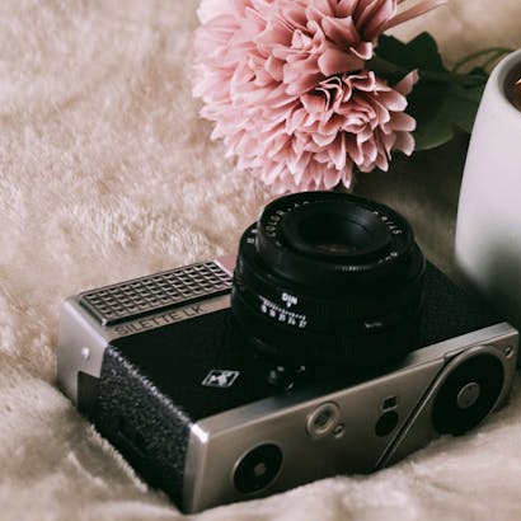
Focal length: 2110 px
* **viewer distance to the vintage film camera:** 60.4 centimeters.
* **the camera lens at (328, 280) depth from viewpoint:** 59.7 centimeters.
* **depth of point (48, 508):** 56.6 centimeters.
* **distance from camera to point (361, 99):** 70.5 centimeters.
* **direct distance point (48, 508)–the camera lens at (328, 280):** 9.8 centimeters.
